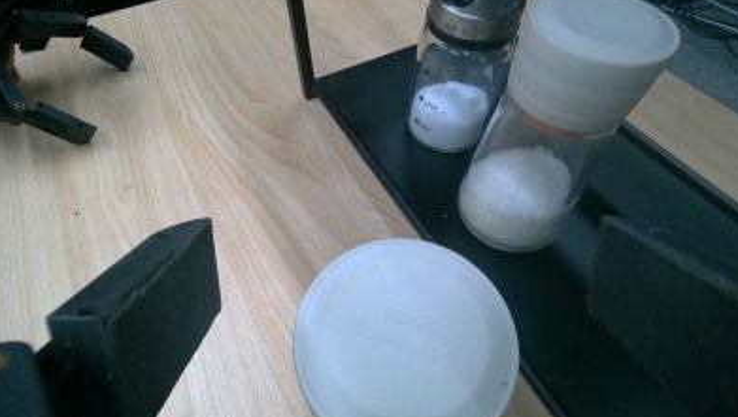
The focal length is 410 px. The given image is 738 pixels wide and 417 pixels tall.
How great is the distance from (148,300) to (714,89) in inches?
74.42

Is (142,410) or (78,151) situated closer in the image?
(142,410)

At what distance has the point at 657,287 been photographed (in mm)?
74

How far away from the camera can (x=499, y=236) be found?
24.2 cm

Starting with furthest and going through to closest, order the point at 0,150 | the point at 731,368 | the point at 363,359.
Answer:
the point at 0,150
the point at 363,359
the point at 731,368

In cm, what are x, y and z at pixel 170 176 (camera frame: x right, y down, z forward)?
(-15.1, -2.4, 31.0)

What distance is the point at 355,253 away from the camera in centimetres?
11.6

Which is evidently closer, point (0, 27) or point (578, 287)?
point (578, 287)

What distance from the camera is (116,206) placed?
0.29m

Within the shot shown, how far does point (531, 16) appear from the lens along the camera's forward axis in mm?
165

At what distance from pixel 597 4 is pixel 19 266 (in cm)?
35.7

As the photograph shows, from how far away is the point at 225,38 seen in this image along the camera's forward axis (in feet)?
1.37

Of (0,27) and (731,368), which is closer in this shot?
(731,368)

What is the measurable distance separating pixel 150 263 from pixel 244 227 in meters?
0.22

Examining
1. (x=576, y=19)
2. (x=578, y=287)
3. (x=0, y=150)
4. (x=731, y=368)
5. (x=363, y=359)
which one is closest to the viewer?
(x=731, y=368)

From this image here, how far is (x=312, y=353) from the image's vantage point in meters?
0.10

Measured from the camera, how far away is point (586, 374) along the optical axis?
0.22 m

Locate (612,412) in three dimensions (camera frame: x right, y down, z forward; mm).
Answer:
(123, 103, 209)

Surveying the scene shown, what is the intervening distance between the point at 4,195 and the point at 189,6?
27.4 centimetres

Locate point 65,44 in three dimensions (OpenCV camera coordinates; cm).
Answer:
(-31.1, -16.8, 41.1)

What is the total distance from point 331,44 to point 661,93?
12.30 inches

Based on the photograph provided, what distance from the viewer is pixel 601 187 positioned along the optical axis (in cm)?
29.3

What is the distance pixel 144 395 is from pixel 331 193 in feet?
0.79
